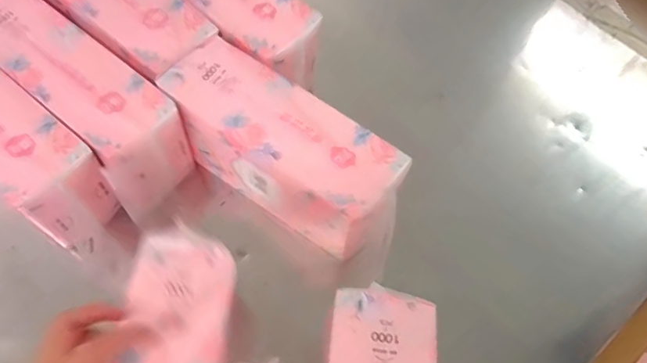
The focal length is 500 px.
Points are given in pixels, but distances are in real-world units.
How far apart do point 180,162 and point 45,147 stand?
14.1 cm

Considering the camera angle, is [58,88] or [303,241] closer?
[58,88]

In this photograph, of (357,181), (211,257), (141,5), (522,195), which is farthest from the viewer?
(522,195)

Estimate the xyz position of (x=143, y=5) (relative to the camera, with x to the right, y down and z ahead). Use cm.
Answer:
(-19.2, -18.6, 53.3)

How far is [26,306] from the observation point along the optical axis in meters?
0.514

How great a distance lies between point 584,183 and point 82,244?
59.1 cm

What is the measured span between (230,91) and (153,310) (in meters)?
0.228

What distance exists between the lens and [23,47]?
51.0cm

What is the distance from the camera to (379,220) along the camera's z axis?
0.483 meters

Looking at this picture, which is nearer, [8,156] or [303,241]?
[8,156]

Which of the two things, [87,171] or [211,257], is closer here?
[211,257]

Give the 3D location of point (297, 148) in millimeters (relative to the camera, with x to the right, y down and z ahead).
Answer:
(-26, -31, 480)

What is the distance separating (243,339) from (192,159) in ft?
0.711

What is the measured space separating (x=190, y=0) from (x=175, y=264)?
303 mm

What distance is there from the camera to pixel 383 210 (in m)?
0.480

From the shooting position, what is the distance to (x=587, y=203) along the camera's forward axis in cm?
61.8

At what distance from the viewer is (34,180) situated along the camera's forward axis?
1.468ft

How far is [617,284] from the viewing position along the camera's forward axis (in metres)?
0.565

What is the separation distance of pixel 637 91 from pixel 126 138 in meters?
0.643

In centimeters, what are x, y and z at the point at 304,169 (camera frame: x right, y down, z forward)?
(-1.9, -1.1, 47.4)

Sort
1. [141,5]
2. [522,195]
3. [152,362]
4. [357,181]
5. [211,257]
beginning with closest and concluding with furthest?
[152,362] < [211,257] < [357,181] < [141,5] < [522,195]

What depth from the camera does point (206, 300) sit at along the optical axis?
411 millimetres

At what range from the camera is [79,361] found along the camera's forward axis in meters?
0.328
